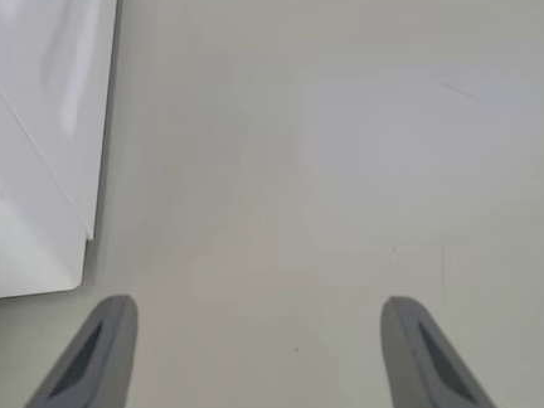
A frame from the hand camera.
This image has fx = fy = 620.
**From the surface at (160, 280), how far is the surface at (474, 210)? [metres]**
About 0.208 m.

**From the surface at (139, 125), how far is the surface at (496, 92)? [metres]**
About 0.270 m.

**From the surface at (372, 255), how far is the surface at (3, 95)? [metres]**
About 0.236 m.

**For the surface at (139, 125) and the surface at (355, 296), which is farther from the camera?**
The surface at (139, 125) is further away.

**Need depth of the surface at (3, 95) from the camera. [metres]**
Approximately 0.310 m.

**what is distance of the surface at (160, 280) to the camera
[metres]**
The surface at (160, 280) sits about 0.402 m away.

